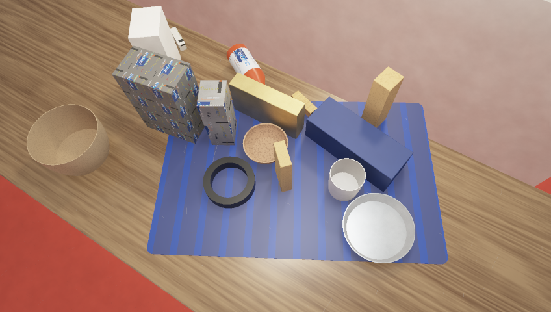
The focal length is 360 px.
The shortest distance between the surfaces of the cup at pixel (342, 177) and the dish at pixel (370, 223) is 6 mm.
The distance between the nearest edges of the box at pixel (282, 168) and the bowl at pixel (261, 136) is 6 mm.
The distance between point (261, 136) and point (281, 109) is 98 mm.
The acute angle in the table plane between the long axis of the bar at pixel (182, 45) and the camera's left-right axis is 61 degrees.
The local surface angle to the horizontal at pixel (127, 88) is 90 degrees.
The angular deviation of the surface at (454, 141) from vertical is 0 degrees.
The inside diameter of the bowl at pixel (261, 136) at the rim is 89 mm.
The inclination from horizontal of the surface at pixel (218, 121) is 90 degrees.
